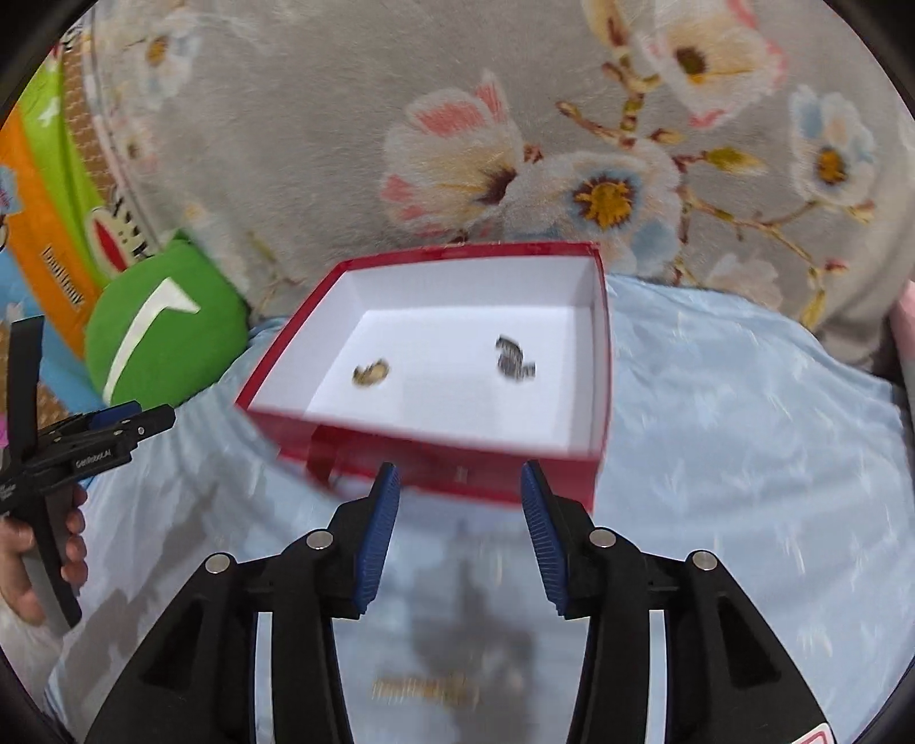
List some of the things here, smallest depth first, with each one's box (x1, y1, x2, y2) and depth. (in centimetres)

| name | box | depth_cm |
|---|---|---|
| silver hair clip | [495, 336, 536, 381] | 36.5 |
| red and white box | [237, 243, 611, 509] | 37.9 |
| gold hair clip | [352, 359, 390, 387] | 40.0 |

